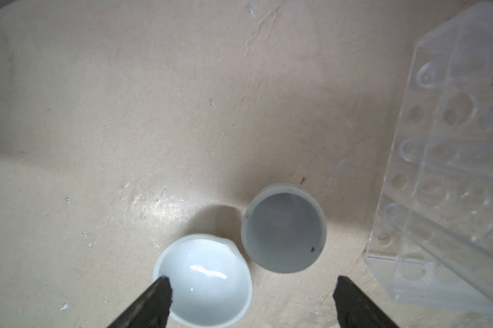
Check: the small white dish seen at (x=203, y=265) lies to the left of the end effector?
yes
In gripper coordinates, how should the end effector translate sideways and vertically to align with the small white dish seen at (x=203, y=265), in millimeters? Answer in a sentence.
Move the gripper 33 mm left and 28 mm down.
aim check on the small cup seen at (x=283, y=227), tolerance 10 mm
no
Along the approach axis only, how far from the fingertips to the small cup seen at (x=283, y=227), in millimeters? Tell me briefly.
The small cup seen at (x=283, y=227): 40 mm.
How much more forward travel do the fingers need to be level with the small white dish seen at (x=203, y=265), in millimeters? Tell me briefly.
Estimated 39 mm.
